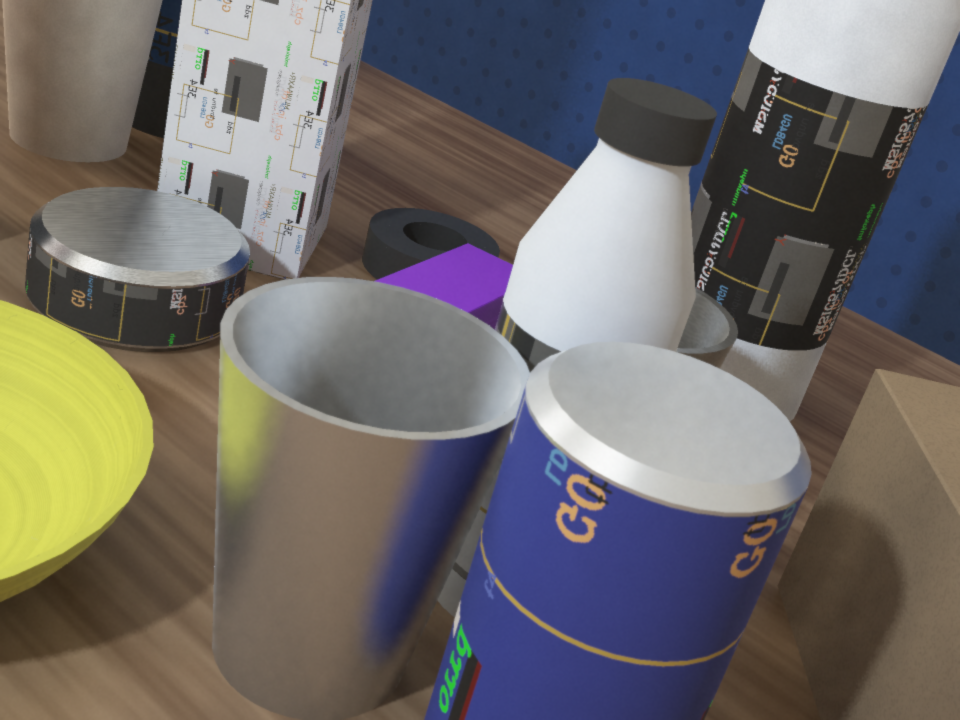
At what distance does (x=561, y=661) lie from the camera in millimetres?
270

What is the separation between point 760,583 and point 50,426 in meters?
0.23

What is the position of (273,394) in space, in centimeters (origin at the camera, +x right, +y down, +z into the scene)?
(-4.7, 0.8, 28.0)

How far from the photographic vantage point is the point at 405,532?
29.7cm

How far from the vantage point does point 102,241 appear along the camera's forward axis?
18.54 inches

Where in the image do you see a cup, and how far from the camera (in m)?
(343, 494), 0.286 m

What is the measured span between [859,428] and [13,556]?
263mm

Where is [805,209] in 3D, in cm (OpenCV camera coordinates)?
(13.1, -6.0, 49.6)

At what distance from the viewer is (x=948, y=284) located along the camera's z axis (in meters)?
0.93

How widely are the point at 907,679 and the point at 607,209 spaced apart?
0.15 metres

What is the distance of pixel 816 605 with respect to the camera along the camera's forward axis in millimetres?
405

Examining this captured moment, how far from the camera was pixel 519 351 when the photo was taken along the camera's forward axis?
0.34 m

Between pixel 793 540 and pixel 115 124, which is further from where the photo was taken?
pixel 115 124

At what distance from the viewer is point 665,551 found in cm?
25.2

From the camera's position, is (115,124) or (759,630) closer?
(759,630)

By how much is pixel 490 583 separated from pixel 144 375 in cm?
22.6

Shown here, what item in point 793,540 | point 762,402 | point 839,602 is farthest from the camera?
point 793,540

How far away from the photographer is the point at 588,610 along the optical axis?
26.2 centimetres
